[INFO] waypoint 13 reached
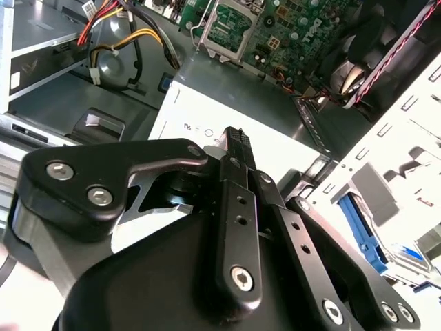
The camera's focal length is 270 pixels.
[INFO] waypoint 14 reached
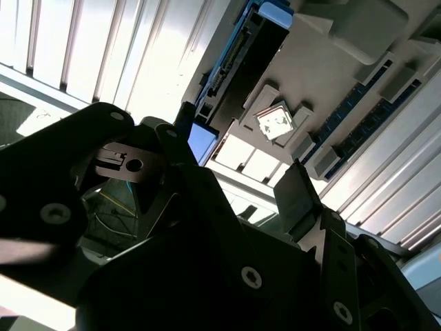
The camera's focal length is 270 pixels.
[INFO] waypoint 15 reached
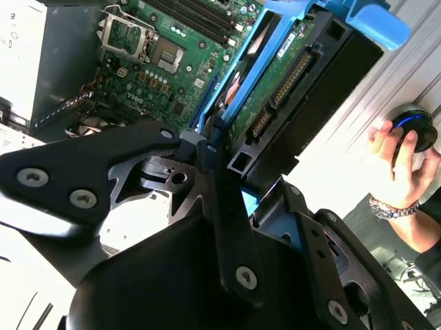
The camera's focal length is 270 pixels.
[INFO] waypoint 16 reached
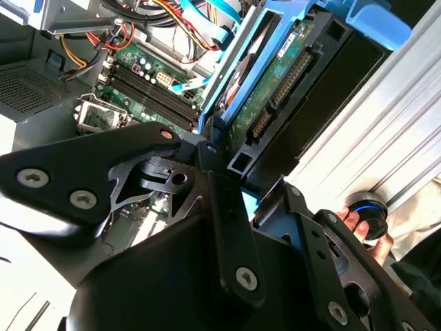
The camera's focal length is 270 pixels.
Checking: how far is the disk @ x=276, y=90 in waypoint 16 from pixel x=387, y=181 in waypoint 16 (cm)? 40.8
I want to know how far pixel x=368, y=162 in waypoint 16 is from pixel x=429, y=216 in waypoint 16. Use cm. 40.5
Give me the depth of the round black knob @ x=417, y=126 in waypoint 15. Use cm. 39.4
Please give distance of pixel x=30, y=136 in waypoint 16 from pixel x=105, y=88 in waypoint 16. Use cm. 12.3
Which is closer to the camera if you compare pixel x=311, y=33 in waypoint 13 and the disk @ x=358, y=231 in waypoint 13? pixel x=311, y=33 in waypoint 13
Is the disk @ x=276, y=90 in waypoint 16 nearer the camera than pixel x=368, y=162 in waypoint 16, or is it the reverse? disk @ x=276, y=90 in waypoint 16
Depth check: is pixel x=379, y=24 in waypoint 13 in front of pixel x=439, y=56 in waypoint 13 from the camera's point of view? No.
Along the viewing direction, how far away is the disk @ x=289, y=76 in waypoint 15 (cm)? 10.7
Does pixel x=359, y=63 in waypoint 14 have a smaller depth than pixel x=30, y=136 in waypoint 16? Yes.
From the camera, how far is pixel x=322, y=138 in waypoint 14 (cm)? 30.4
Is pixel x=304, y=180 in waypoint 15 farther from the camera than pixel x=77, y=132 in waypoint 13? Yes.
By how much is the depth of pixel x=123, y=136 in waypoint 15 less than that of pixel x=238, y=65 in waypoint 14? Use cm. 5.2
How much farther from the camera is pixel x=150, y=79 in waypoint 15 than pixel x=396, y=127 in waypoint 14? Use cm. 9.1
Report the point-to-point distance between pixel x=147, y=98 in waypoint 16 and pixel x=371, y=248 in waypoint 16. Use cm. 43.9
